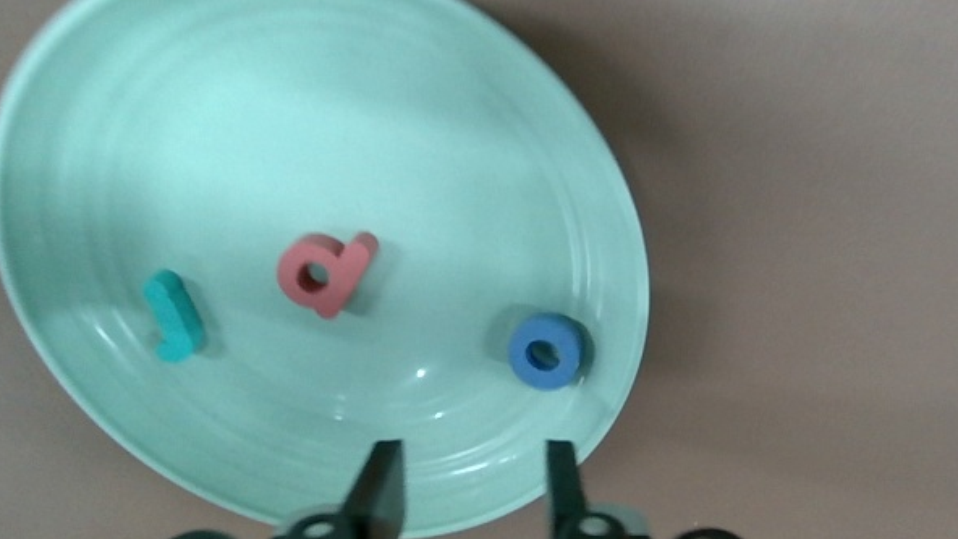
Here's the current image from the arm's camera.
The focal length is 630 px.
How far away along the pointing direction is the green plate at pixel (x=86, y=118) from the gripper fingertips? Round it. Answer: Around 1 in to go.
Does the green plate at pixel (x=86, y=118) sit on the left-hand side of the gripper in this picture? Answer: yes
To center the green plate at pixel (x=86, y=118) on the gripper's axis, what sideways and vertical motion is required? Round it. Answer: Move 4 in left and 4 in up.
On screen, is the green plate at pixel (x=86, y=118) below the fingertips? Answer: No.
